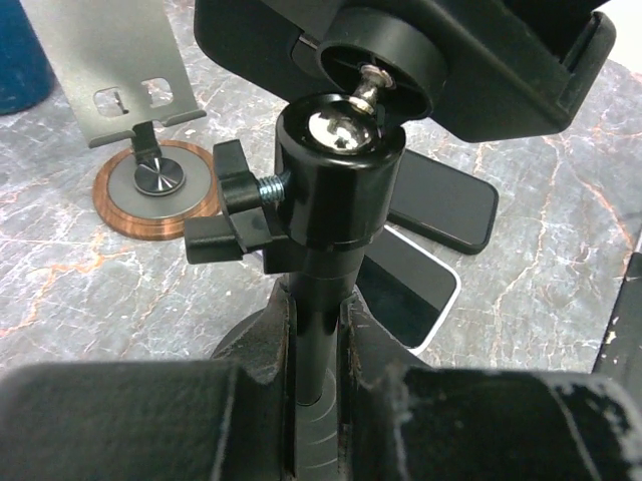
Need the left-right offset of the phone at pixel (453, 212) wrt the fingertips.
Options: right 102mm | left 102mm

right 102mm

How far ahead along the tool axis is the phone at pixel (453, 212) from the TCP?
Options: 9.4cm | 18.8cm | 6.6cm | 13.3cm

13.3cm

